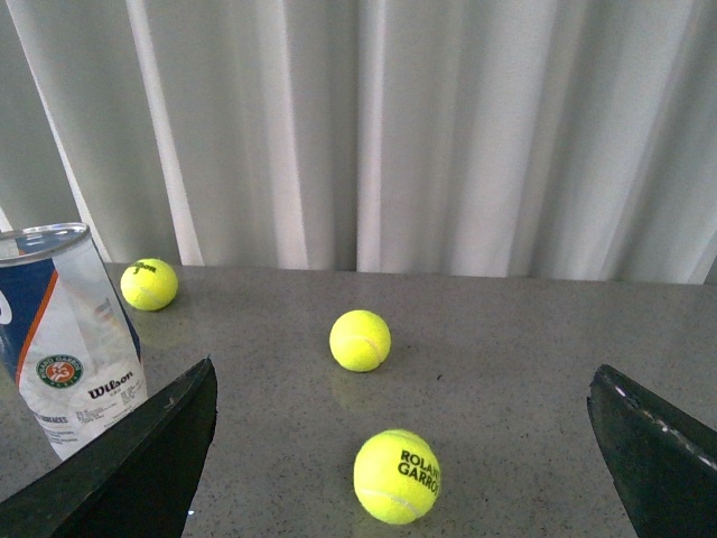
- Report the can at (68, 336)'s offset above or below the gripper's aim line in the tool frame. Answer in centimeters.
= down by 10.8
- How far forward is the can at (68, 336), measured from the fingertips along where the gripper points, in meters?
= 0.151
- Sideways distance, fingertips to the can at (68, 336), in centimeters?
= left by 19.6
